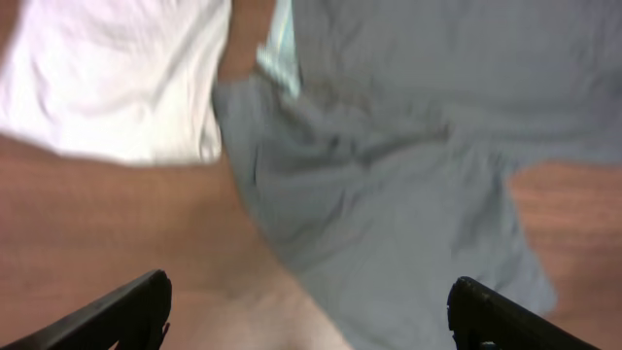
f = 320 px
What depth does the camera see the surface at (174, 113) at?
38.6 cm
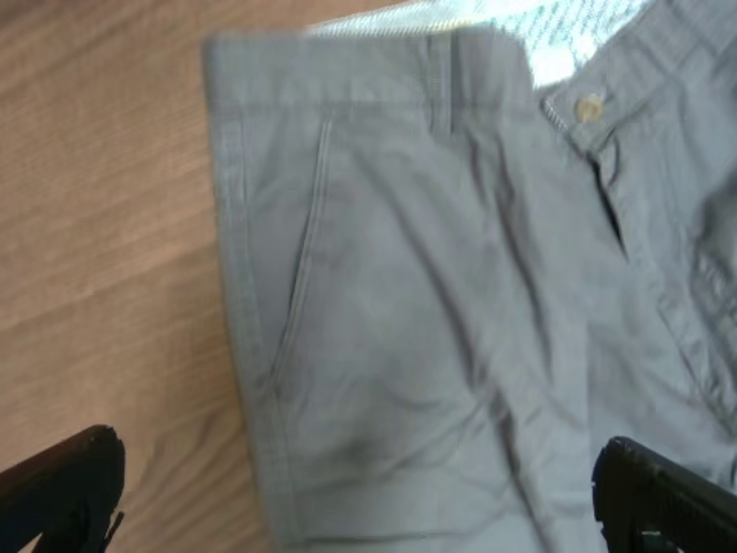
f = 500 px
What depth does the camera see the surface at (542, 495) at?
28.8 cm
